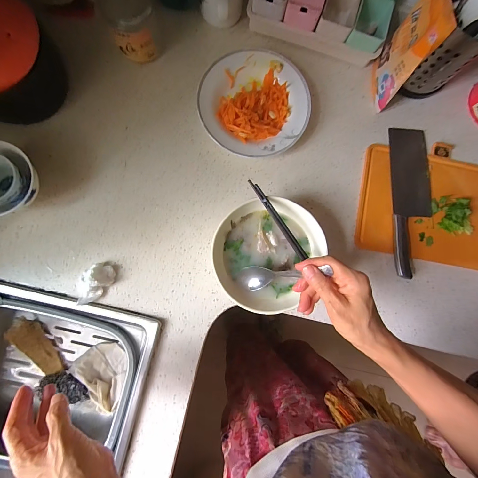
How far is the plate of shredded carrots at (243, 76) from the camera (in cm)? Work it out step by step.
Endpoints: (196, 103), (311, 103)
True size ≈ 20.7 cm
Size in the image = 311 - 196 = 115 px
Focal length ≈ 260 px
Distance = focal length * true size / size in the image = 260 * 20.7 / 115 = 46.8 cm
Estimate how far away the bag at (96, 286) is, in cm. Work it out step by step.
Endpoints: (114, 264), (77, 304)
True size ≈ 9.0 cm
Size in the image = sqrt((114 - 77)^2 + (304 - 264)^2) = 54 px
Distance = focal length * true size / size in the image = 260 * 9.0 / 54 = 43.3 cm
